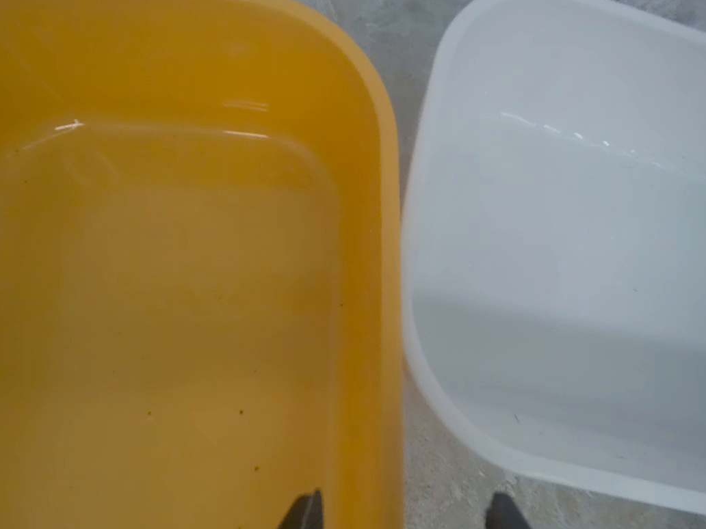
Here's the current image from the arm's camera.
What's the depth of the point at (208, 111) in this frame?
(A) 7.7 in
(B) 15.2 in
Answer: A
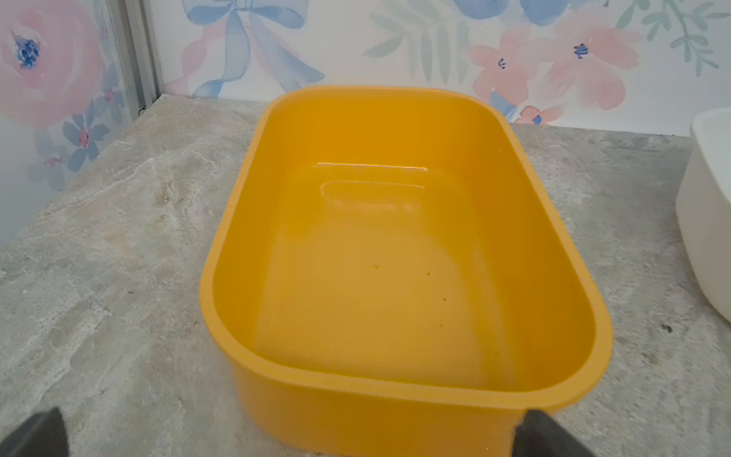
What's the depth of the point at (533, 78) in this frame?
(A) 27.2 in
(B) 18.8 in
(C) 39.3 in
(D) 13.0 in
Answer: B
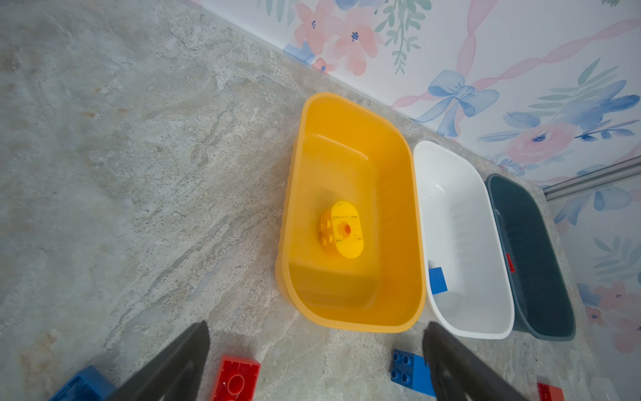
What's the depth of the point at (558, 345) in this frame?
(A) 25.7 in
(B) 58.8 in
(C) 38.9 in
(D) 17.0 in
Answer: D
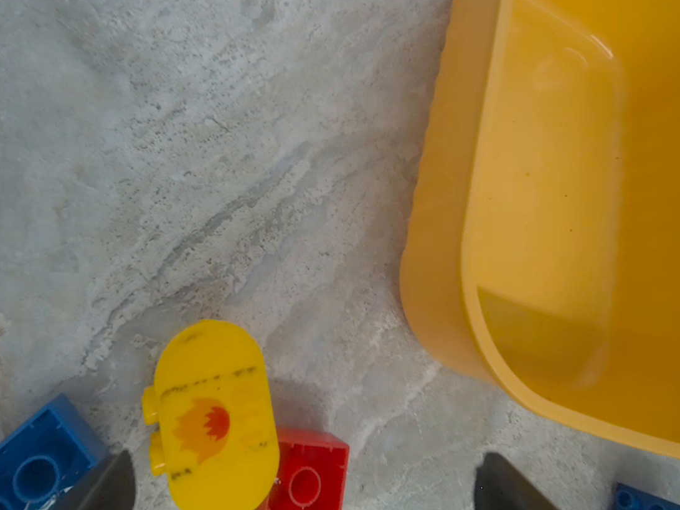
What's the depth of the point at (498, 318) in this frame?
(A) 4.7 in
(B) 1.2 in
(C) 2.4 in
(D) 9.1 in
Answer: D
